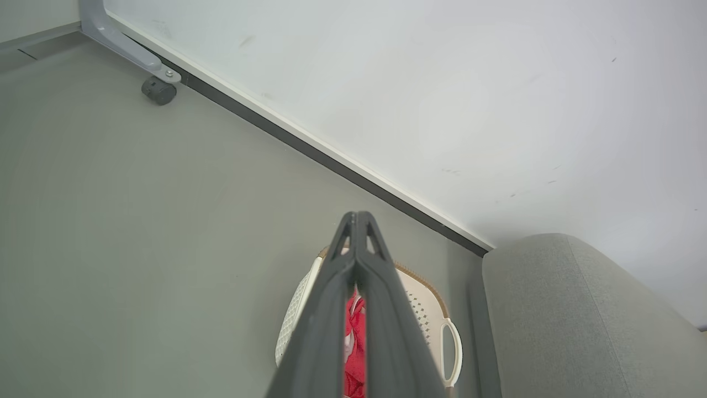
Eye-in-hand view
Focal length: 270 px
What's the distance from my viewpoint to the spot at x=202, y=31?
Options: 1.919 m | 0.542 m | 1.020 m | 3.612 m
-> 0.542 m
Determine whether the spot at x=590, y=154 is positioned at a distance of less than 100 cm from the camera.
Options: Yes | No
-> Yes
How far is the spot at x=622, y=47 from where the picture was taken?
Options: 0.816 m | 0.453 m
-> 0.453 m
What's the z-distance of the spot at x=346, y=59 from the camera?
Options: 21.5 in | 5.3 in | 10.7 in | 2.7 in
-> 21.5 in
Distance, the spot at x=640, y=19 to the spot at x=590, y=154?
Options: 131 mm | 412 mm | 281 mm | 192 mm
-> 281 mm
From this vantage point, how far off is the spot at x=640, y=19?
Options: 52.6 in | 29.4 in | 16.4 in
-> 16.4 in
